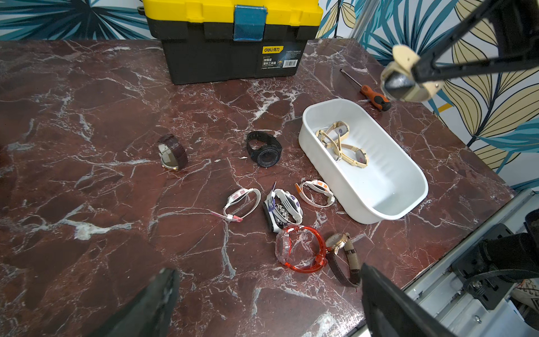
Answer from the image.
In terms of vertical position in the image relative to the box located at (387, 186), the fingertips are further down.
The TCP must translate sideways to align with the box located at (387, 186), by 252 millimeters to the right.
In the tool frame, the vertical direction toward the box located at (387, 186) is down.
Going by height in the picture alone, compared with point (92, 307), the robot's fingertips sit higher.
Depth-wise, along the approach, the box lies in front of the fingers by 278 millimeters.
